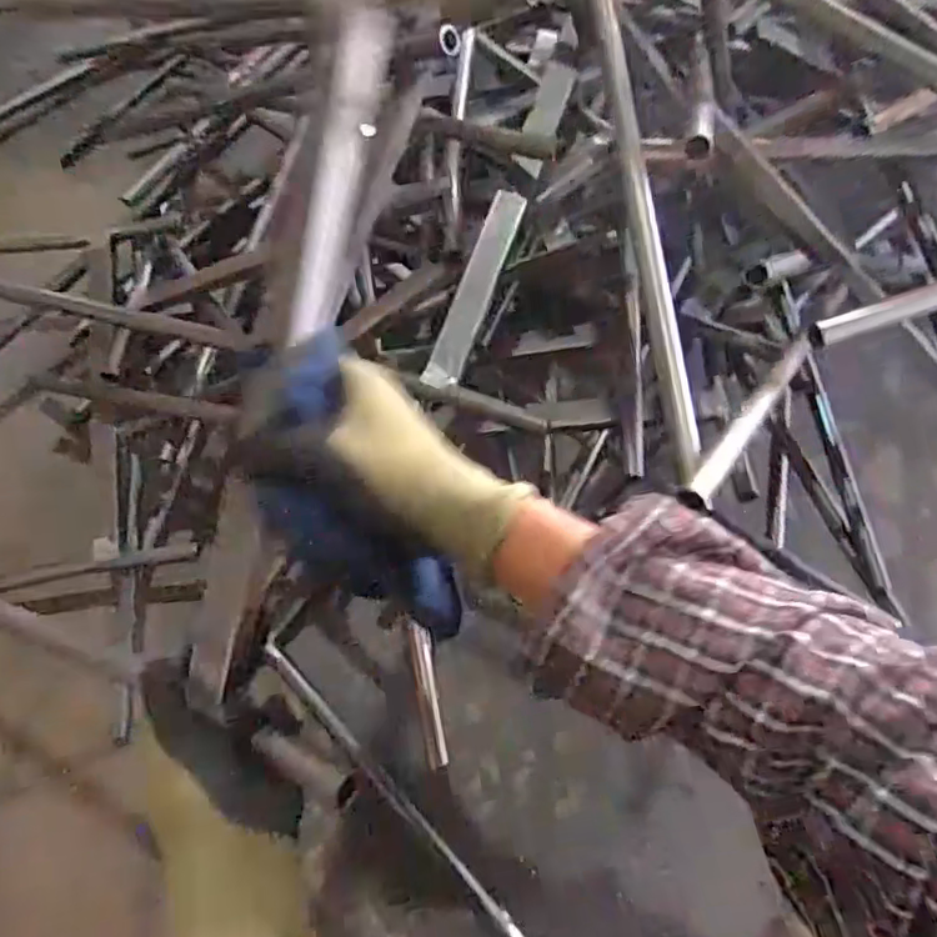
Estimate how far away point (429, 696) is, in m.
0.66
